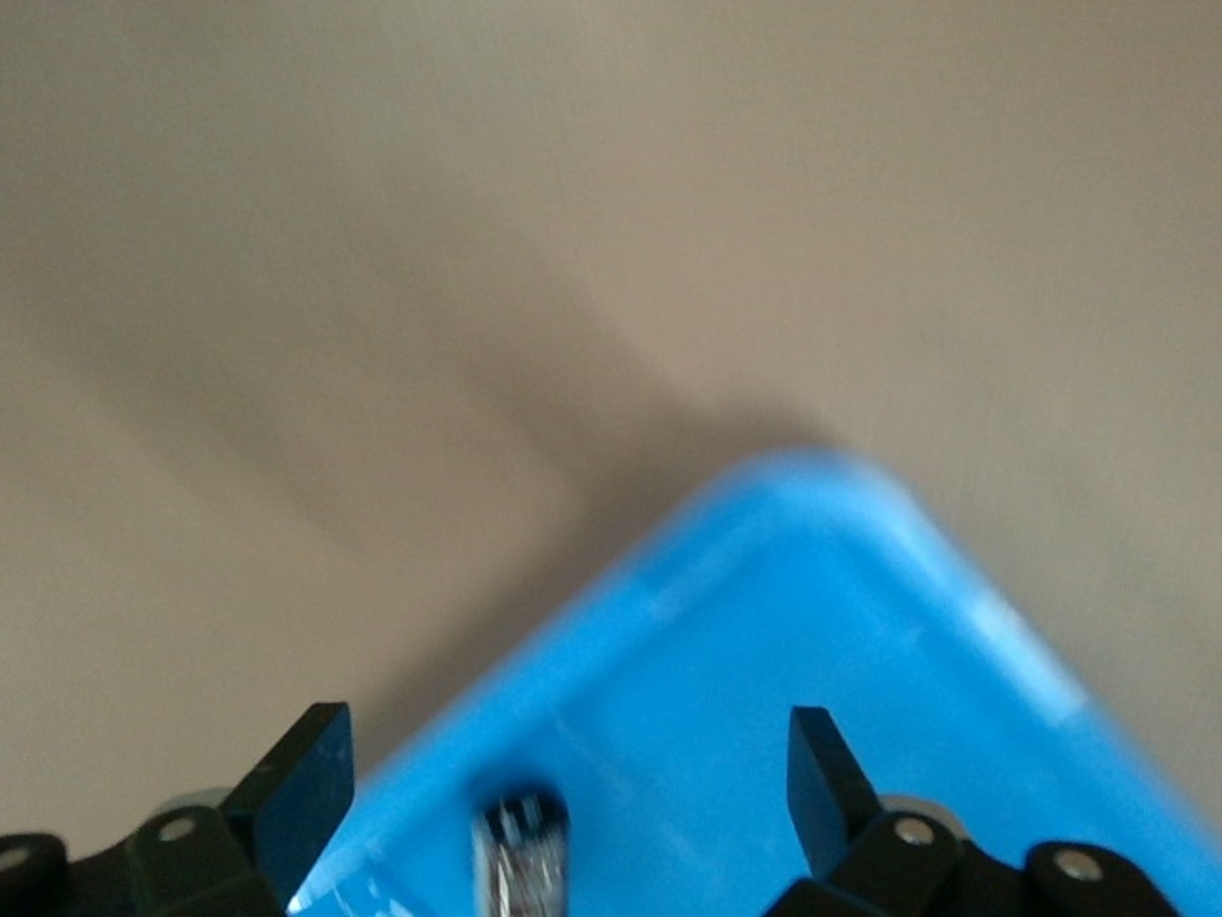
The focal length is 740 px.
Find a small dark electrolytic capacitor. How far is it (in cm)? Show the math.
Pixel: (522, 849)
Edges: (474, 851), (568, 851)
Apparent size = 568 − 474 = 94 px
Physical size ≈ 2.8 cm
Depth = focal length × physical size / apparent size = 740 × 2.8 / 94 = 22.0 cm
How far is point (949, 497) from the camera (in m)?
0.21
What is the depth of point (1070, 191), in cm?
18.6
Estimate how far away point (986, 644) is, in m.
0.19
